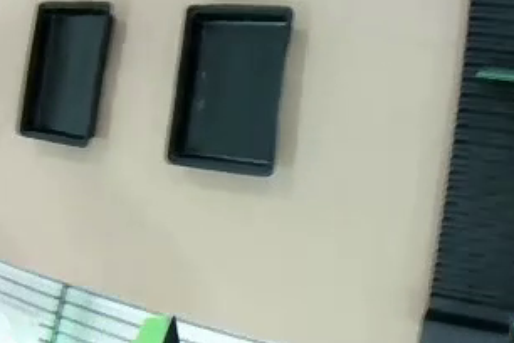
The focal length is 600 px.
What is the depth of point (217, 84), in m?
0.703
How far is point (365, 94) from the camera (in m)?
0.651
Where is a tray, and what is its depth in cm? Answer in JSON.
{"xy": [230, 66], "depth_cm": 69.8}
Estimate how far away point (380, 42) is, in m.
0.646
